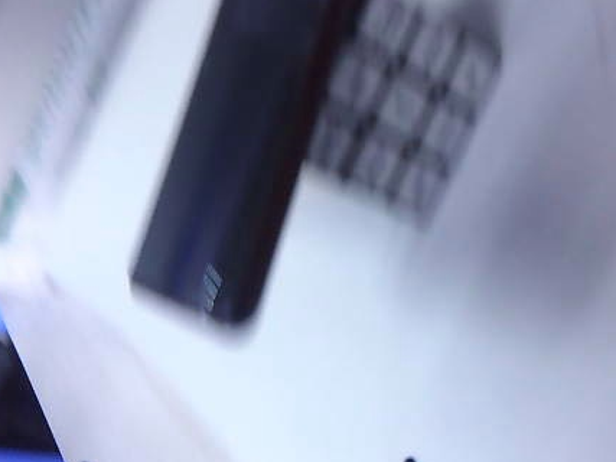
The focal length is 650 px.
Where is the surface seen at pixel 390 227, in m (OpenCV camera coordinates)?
(0.028, -0.001, 0.224)

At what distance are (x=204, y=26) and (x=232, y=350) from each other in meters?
0.22

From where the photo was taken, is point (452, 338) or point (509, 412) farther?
point (452, 338)

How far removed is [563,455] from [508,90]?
0.348 ft

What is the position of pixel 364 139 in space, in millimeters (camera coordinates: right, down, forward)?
(16, -26, 187)

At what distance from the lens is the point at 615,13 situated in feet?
0.59

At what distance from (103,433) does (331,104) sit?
366 mm

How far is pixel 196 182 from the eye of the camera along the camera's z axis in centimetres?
19.2

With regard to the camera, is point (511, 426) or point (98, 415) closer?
point (511, 426)

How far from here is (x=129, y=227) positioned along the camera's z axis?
0.40 metres

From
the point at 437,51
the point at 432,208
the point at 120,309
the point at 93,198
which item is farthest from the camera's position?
the point at 93,198

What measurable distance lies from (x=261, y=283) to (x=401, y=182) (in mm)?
60

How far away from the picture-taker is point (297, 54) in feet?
0.55

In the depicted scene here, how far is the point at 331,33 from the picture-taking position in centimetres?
16.5

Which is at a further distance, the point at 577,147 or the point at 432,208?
the point at 432,208

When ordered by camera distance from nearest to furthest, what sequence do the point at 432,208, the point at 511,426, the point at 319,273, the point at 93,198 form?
the point at 511,426 < the point at 432,208 < the point at 319,273 < the point at 93,198

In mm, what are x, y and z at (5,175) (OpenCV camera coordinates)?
(-318, -58, 694)

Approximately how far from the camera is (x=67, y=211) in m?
0.49

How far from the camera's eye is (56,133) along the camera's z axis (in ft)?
1.93

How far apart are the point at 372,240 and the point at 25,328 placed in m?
0.54

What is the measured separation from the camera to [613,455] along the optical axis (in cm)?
14.6

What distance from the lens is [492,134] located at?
20.0 centimetres

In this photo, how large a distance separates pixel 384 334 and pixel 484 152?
0.214 ft
